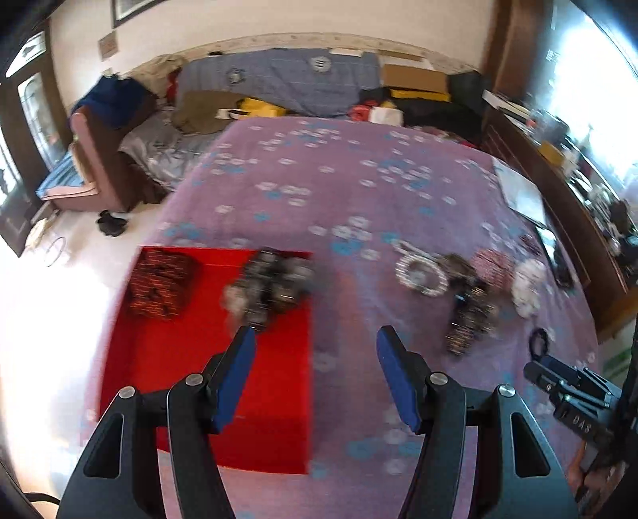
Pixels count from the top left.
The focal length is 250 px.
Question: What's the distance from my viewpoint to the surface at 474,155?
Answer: 0.530 m

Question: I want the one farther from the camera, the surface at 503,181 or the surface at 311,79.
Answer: the surface at 311,79

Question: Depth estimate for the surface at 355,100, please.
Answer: 1.237 m

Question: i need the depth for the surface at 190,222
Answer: 0.346 m

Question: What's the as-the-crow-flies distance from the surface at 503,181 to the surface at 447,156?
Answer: 0.165 m

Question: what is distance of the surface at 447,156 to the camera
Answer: 0.505 m

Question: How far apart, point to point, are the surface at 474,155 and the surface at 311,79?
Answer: 1.163 m

